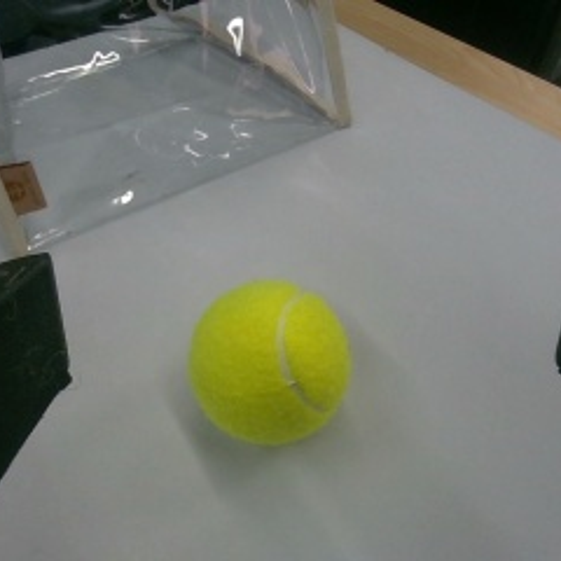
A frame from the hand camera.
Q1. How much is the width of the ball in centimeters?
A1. 6.1

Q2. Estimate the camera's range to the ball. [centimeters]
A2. 18.0

